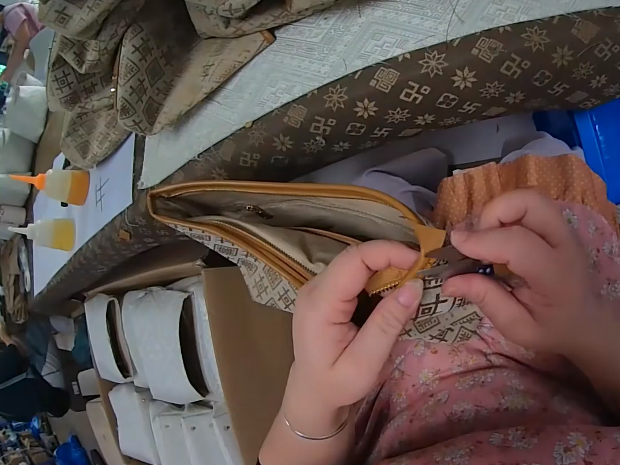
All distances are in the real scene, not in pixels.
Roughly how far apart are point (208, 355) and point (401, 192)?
20.38 inches

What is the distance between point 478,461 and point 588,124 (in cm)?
41.5

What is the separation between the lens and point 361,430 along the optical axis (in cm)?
36.0

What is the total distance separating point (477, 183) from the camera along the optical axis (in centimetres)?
40.9

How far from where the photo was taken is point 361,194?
0.734 feet

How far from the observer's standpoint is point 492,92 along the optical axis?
0.27 m

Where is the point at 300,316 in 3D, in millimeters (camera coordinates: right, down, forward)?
(-6, 47, 198)

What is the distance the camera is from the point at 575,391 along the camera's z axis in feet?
0.80

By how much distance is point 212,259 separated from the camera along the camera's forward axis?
0.65 meters

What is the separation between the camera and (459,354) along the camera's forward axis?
0.34 meters

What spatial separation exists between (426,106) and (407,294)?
19.6 cm

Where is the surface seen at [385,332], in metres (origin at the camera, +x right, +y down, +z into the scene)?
(0.040, 0.054, 0.180)

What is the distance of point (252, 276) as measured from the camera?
45.9 cm

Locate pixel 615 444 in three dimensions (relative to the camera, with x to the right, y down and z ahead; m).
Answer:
(0.194, 0.147, 0.133)

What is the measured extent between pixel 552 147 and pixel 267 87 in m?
0.34

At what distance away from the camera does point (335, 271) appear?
187mm
